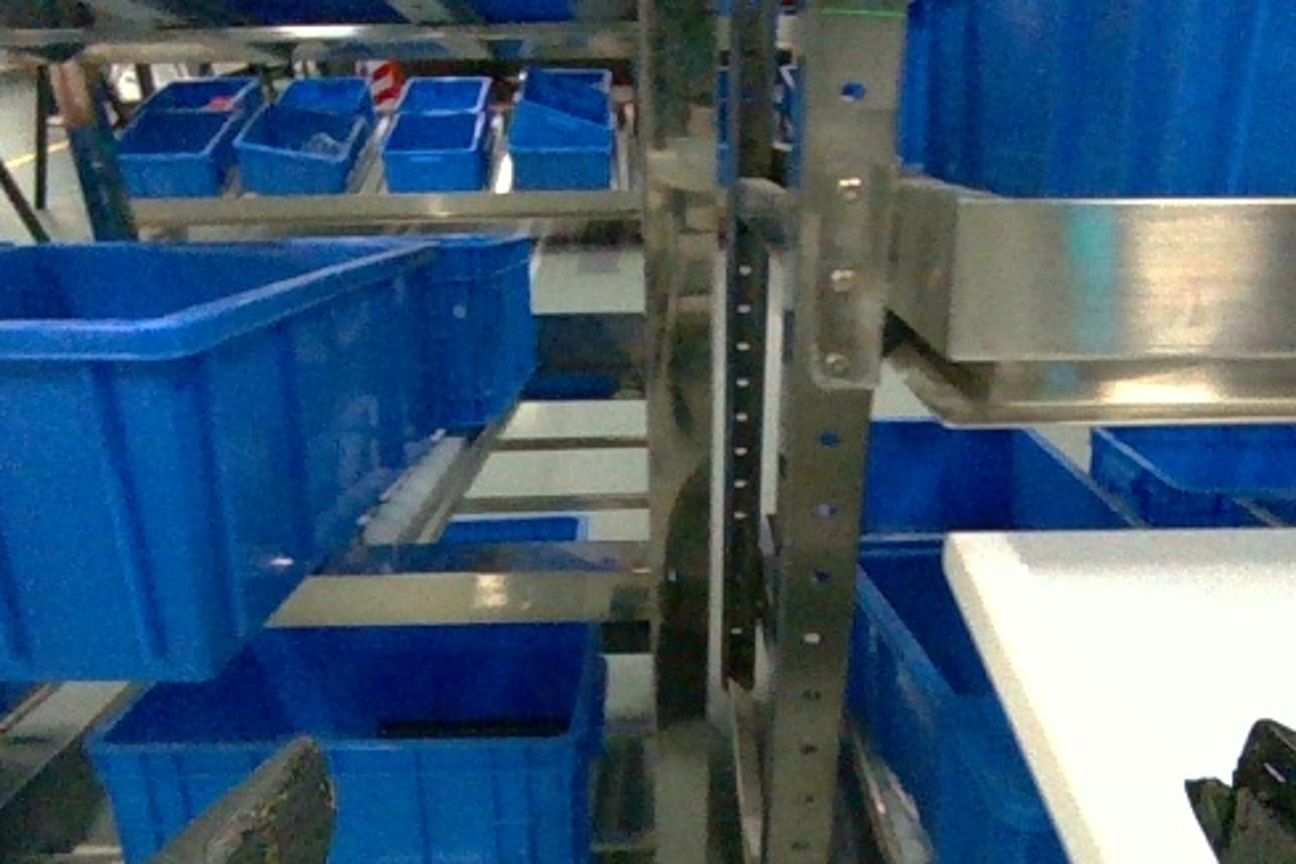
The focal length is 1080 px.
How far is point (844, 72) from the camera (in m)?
0.547
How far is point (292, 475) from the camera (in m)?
0.592
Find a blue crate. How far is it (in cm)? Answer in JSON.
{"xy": [473, 830], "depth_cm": 91.7}
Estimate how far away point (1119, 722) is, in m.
0.443
